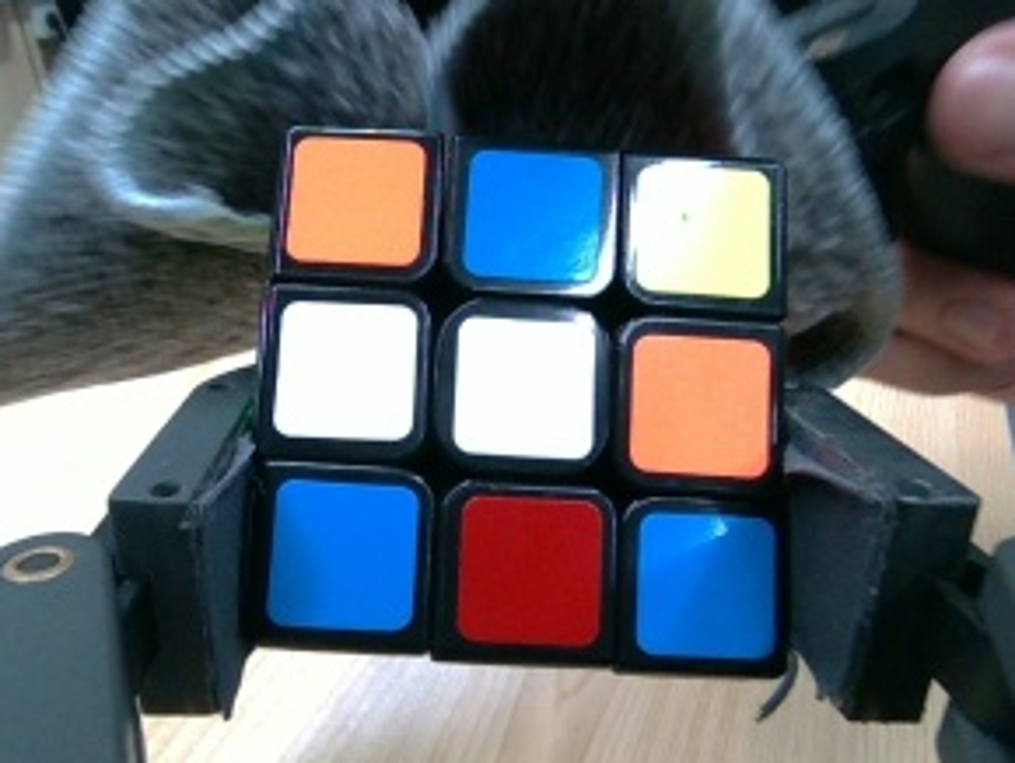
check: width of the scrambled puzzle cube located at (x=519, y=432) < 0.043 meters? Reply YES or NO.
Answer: NO
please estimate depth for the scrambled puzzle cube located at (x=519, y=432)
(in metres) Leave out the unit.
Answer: 0.086
